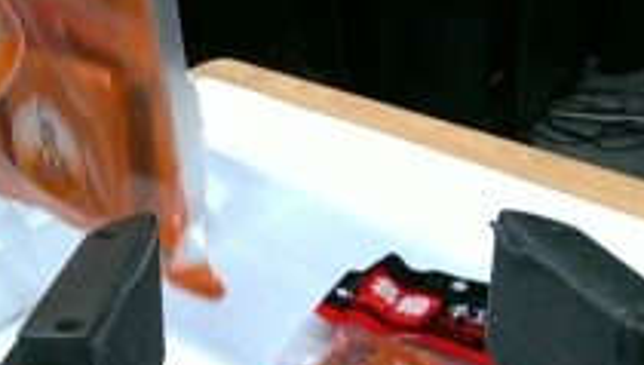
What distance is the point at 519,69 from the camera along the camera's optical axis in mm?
1715

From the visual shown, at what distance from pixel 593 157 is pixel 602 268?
1850 mm

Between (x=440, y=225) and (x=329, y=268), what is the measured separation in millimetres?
79

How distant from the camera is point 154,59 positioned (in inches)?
7.21

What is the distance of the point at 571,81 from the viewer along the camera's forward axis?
2115 mm

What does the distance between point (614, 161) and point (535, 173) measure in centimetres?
142.9

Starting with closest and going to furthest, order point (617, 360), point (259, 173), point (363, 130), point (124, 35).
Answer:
point (617, 360)
point (124, 35)
point (259, 173)
point (363, 130)

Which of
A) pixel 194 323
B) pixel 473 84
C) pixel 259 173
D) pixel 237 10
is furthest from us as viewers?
pixel 473 84

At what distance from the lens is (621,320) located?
0.236ft

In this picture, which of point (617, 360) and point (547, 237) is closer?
point (617, 360)

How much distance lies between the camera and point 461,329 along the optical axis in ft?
1.08

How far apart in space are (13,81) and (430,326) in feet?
0.72

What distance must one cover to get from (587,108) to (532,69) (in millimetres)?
375

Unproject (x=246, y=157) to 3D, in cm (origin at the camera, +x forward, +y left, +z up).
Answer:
(52.8, 6.0, 1.9)

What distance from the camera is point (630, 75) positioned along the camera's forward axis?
7.167ft

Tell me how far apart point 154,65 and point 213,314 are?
216mm

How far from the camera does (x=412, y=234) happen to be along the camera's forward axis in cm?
42.2

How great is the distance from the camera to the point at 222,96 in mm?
637

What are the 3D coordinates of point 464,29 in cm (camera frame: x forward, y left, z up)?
(170.2, -34.8, 37.7)

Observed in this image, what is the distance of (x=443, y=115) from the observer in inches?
72.40

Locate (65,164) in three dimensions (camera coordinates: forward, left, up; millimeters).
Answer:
(222, 87, 6)

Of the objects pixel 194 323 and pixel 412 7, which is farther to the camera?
pixel 412 7

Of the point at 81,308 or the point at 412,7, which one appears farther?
the point at 412,7
